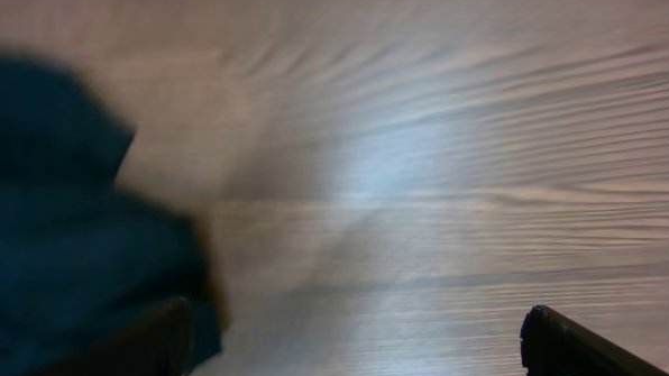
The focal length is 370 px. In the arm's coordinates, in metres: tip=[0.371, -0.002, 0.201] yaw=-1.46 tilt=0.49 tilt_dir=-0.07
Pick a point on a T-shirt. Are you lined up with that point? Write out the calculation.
T-shirt: at (79, 245)
Going straight down, the gripper lands at: (335, 238)
Offset right in the image ≈ -0.183 m
Offset up in the image ≈ -0.002 m
Image right, in the arm's axes = (cos(yaw), sin(yaw)) = (cos(-1.46), sin(-1.46)) = (0.111, -0.994)
Image up, in the arm's axes = (-sin(yaw), cos(yaw)) = (0.994, 0.111)
Move = offset right × image right + offset up × image up = -0.183 × (0.111, -0.994) + (-0.002) × (0.994, 0.111) = (-0.022, 0.182) m
Goal = tip + move = (0.371, -0.002) + (-0.022, 0.182) = (0.349, 0.180) m
Distance to move = √((-0.022)² + 0.182²) = 0.183 m
Lined up (within 0.02 m)? 0.183 ≥ 0.02, so no
